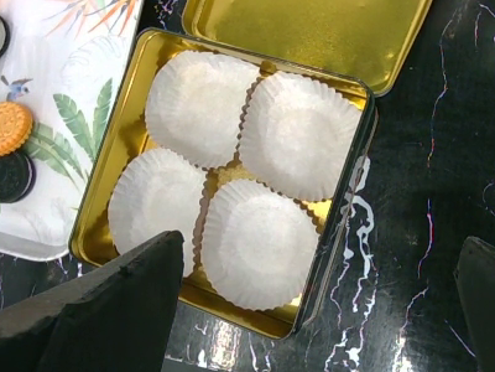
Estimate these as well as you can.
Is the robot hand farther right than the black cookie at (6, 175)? yep
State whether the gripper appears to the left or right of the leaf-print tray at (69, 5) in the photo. right
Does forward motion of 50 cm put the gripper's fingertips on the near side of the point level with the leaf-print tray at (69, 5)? nope
